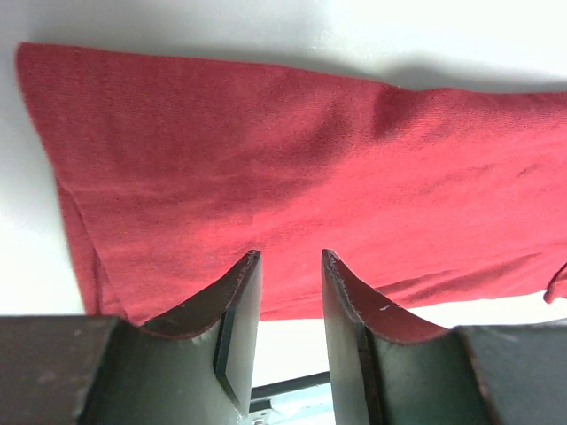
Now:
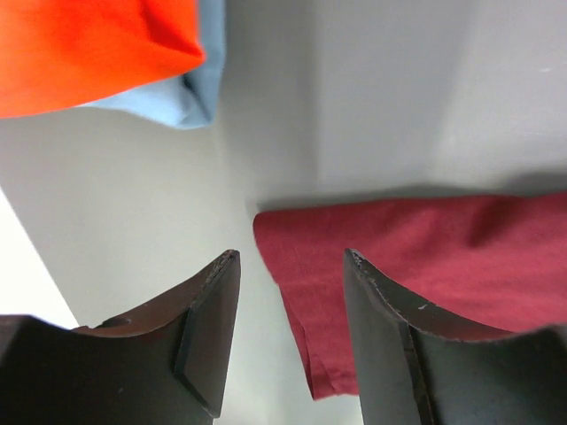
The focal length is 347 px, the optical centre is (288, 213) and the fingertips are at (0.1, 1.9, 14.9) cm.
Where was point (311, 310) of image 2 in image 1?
[121, 235]
